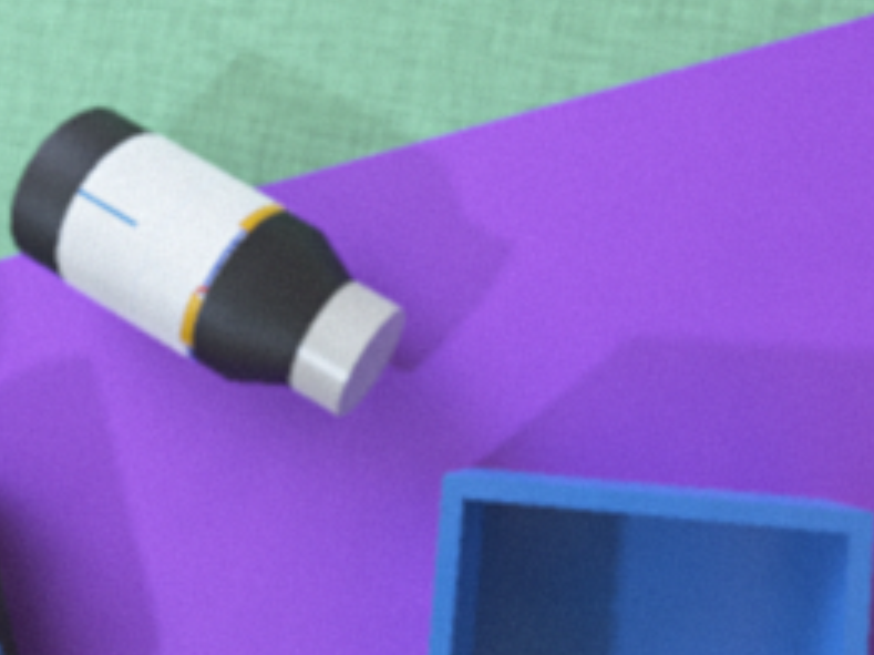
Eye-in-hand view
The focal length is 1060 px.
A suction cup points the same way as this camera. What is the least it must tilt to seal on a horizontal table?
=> 11 deg.
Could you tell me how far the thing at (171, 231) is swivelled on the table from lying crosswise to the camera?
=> 31 deg.
